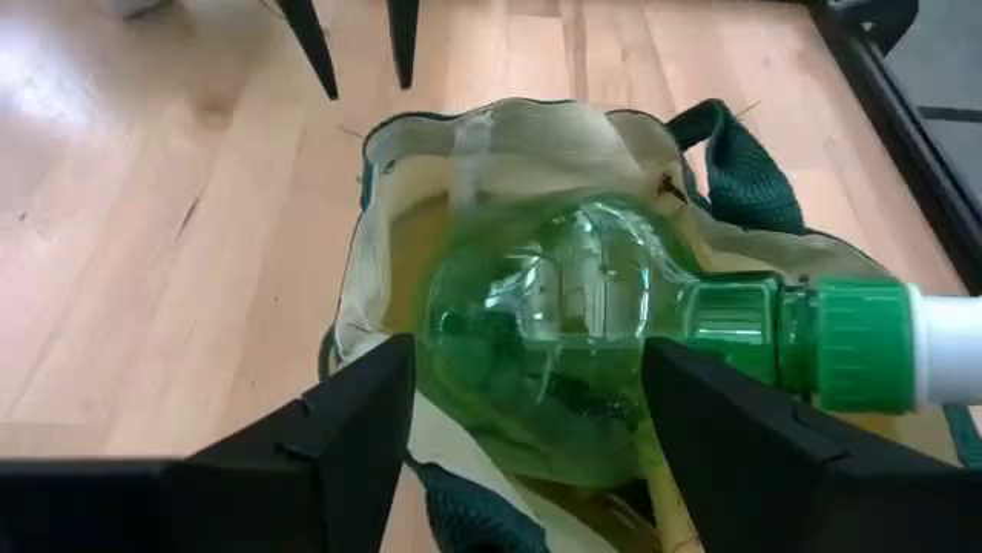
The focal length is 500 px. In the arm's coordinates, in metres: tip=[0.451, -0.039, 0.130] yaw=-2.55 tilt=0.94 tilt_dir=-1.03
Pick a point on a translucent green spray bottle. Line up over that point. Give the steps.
Translucent green spray bottle: at (554, 338)
Spot straight below the gripper: (524, 388)
Gap right in the image: about 0.007 m
Gap up in the image: about 0.010 m
Image right, in the arm's axes = (cos(yaw), sin(yaw)) = (cos(-2.55), sin(-2.55)) = (-0.830, -0.558)
Image up, in the arm's axes = (-sin(yaw), cos(yaw)) = (0.558, -0.830)
Move = gap right * image right + gap up * image up = 0.007 * (-0.830, -0.558) + 0.010 * (0.558, -0.830) = (0.000, -0.012) m
Goal = tip + move = (0.451, -0.039) + (0.000, -0.012) = (0.451, -0.051) m
Distance to move = sqrt(0.000^2 + (-0.012)^2) = 0.012 m
Lined up already (within 0.02 m)? 0.012 < 0.02, so yes
